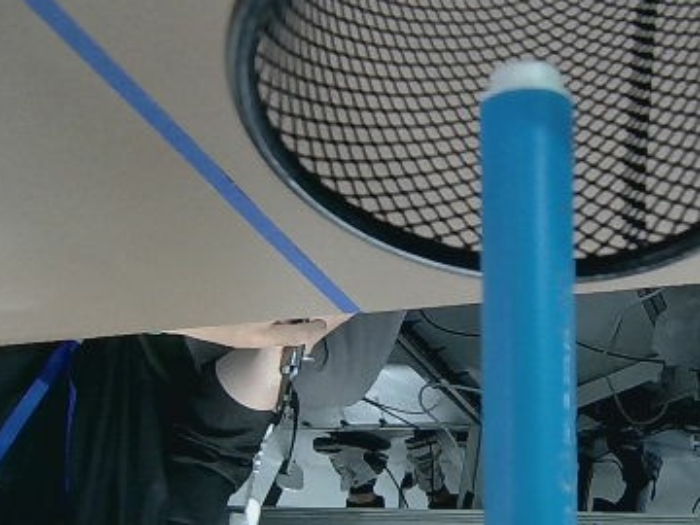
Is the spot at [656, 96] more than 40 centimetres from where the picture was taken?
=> nope
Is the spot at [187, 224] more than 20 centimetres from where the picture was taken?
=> yep
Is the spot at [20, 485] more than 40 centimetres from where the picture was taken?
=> yep
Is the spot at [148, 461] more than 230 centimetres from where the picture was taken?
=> nope
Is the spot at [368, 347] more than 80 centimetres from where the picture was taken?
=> yep
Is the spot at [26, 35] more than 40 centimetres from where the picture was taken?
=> nope
